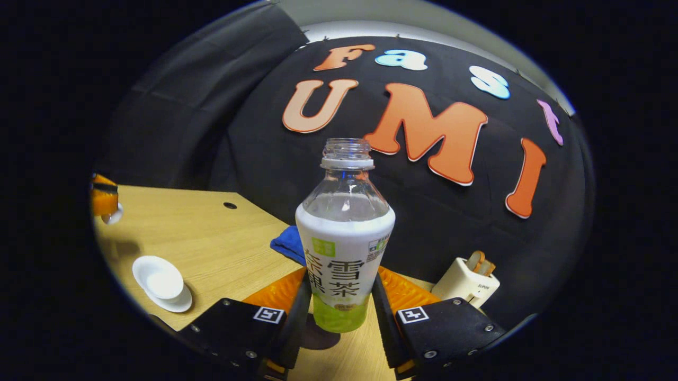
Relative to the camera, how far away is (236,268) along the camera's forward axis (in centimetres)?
23.8

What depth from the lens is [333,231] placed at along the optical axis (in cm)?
6.8

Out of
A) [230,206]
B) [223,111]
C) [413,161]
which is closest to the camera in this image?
[413,161]

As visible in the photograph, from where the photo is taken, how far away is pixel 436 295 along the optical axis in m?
0.294

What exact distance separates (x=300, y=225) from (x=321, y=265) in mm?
26

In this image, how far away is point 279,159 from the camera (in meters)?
0.582

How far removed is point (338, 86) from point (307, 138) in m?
0.270

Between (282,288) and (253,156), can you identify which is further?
(253,156)

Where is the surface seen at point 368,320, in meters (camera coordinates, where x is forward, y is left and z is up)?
(0.217, -0.050, -0.250)

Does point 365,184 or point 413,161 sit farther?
point 413,161

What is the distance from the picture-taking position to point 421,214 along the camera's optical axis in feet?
1.339

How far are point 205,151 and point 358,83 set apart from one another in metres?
0.816

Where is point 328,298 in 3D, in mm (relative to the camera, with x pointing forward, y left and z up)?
(90, 8, -76)

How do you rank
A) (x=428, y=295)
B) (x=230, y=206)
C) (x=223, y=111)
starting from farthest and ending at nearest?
(x=223, y=111), (x=230, y=206), (x=428, y=295)

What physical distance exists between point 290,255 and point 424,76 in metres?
0.785

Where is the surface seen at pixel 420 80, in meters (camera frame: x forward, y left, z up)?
(0.421, -0.284, 0.464)

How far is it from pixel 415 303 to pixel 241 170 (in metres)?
0.793

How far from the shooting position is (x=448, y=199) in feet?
1.234

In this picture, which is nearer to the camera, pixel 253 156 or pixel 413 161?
pixel 413 161

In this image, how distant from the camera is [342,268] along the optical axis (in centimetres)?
7.5

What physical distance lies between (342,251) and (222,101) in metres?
1.005

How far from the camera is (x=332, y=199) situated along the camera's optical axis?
0.078 metres

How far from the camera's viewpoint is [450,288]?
0.249 meters
